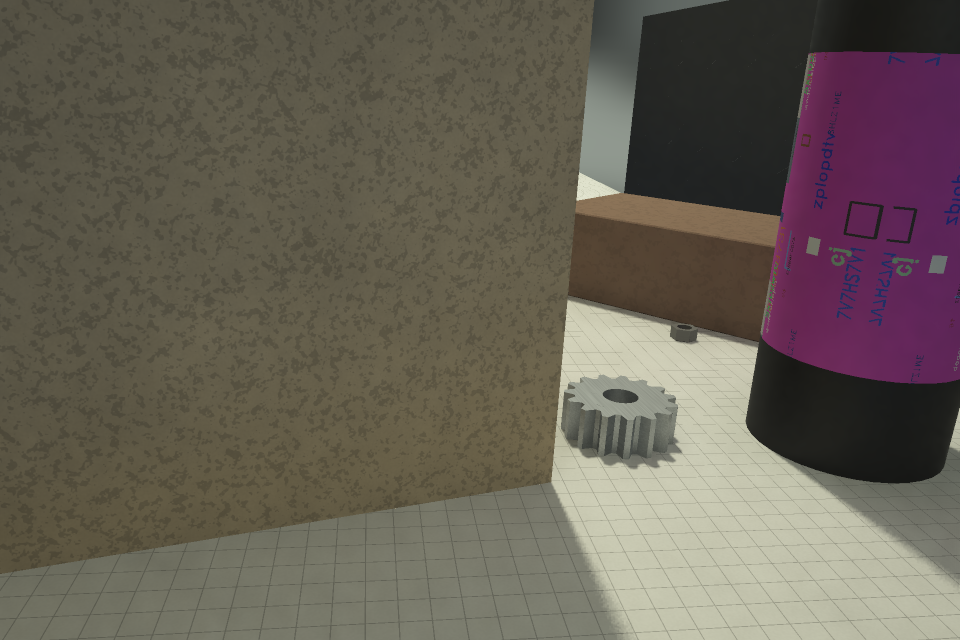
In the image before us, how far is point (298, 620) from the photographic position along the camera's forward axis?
0.197 m

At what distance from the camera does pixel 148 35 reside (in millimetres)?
183

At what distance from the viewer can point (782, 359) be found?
0.295m

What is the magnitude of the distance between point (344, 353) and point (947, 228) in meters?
0.202

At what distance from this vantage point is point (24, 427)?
0.200 m

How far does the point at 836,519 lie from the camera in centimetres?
25.7

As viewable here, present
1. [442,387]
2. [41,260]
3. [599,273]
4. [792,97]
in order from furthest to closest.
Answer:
[792,97] > [599,273] > [442,387] > [41,260]

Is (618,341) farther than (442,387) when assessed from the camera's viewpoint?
Yes

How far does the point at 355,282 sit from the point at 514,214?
0.053m

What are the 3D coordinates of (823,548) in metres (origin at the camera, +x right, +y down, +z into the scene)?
(0.108, 0.072, 0.241)

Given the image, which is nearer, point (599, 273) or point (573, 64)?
point (573, 64)

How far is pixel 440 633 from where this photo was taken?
0.641ft

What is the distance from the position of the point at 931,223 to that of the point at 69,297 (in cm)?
26.3

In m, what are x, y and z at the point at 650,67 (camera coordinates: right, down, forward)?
(0.327, -0.484, 1.464)

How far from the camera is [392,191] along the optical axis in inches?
8.56

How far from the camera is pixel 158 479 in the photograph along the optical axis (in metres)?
0.217

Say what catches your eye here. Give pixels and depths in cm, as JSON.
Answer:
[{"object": "nut", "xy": [683, 332], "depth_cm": 42.6}, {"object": "gear", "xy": [619, 421], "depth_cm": 29.0}]

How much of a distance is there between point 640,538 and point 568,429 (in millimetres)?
69
